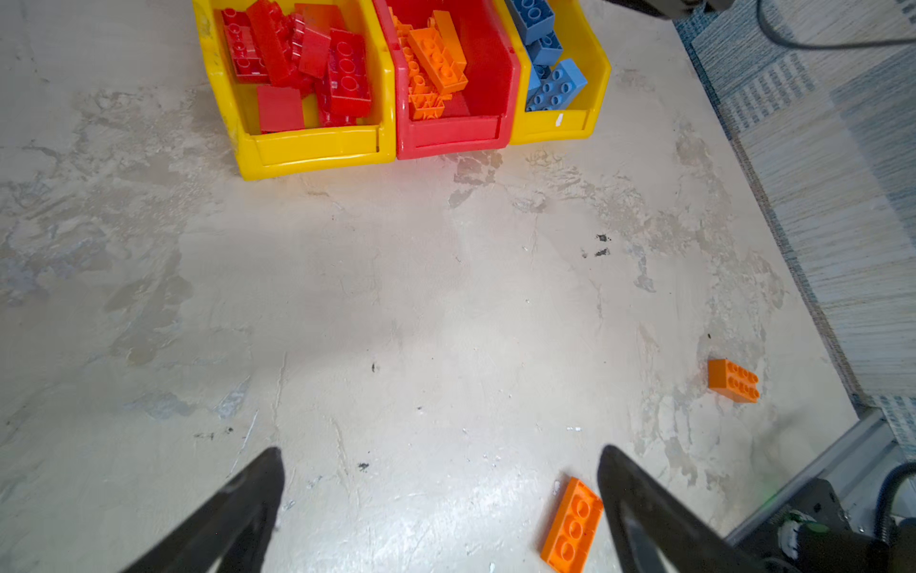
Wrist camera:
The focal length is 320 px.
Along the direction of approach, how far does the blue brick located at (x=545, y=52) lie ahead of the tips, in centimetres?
35.9 cm

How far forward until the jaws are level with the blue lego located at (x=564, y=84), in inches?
12.4 in

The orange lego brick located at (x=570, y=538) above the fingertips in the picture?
no

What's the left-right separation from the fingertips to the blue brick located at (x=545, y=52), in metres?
0.115 m right

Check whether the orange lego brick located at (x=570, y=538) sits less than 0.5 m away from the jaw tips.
yes

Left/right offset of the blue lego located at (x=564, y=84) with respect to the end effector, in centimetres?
12.6 cm right

